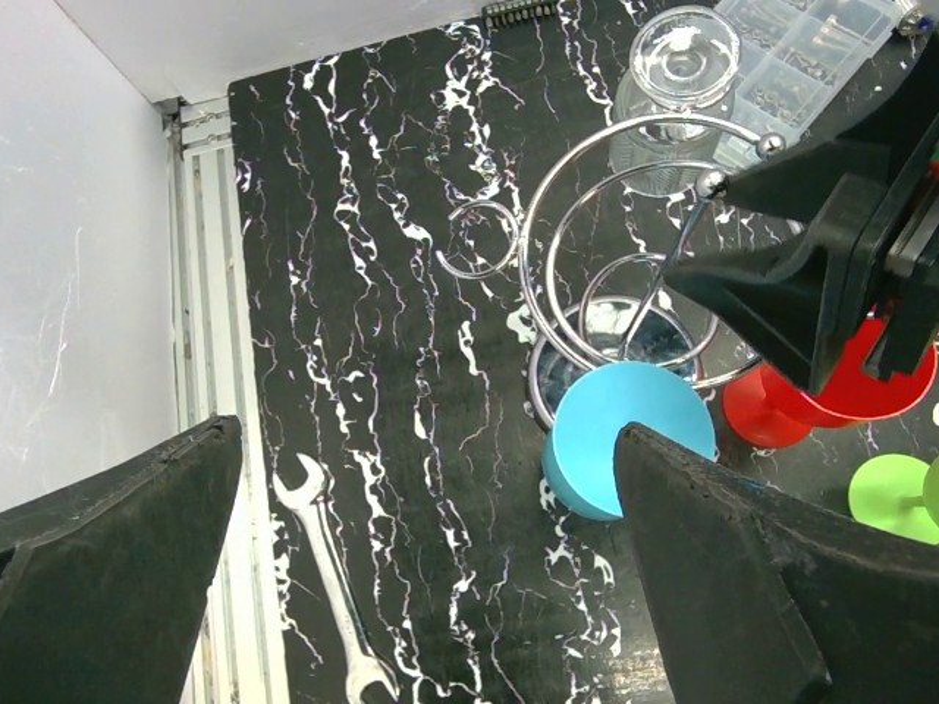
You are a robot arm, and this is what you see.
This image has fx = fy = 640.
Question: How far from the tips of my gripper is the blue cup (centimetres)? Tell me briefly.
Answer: Looks like 18.7 centimeters.

